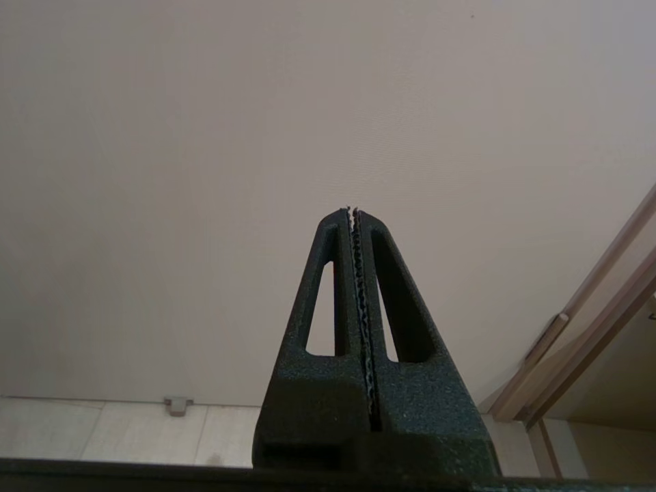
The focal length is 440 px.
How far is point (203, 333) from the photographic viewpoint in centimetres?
70.7

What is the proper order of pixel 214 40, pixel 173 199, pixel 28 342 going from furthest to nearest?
pixel 28 342 > pixel 173 199 > pixel 214 40

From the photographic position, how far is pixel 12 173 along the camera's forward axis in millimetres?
496

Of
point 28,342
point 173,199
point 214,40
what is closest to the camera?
point 214,40

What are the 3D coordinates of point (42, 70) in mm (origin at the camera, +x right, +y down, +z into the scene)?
(-289, -177, 423)

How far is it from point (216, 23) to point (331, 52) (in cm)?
11.2

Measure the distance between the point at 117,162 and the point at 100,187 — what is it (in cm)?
4.4

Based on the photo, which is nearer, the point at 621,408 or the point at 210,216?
the point at 210,216

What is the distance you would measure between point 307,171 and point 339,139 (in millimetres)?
55

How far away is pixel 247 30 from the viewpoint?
411mm

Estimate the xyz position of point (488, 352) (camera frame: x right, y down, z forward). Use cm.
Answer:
(27.9, 18.6, 77.8)

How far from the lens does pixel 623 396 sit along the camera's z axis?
0.81 meters

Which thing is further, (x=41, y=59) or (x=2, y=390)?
(x=2, y=390)

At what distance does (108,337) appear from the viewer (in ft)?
2.31

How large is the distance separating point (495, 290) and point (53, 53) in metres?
0.63

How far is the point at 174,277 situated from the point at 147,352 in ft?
0.65

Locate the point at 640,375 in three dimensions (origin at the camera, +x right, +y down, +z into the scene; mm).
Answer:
(529, 220, 760)

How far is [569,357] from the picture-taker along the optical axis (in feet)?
2.51

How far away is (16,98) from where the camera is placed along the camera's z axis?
43.9cm

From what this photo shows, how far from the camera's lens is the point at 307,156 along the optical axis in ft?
1.65

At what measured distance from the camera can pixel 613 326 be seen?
688 mm

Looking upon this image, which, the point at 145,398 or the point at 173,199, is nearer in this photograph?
the point at 173,199

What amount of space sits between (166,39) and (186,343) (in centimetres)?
48.4
